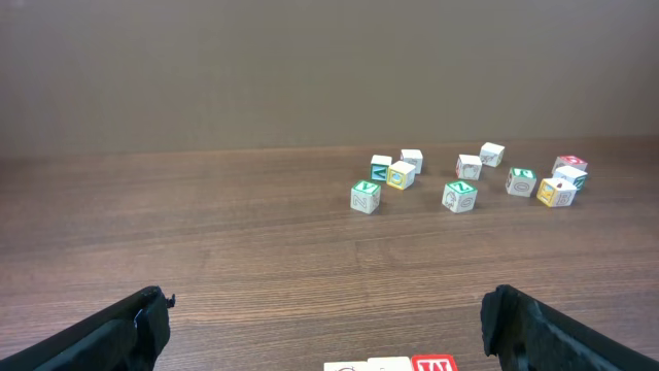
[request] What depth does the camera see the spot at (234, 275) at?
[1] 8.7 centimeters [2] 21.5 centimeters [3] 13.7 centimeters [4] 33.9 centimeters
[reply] 4
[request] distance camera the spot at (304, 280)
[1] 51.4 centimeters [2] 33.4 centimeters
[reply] 2
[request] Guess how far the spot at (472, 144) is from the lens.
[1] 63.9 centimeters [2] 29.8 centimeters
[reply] 1
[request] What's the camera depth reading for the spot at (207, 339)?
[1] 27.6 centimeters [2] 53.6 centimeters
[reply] 1
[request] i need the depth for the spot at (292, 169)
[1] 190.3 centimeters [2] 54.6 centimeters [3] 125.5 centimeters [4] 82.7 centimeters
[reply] 2
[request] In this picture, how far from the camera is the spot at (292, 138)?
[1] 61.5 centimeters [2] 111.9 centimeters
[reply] 1
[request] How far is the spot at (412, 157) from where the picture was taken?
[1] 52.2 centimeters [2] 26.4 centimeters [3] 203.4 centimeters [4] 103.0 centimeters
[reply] 1
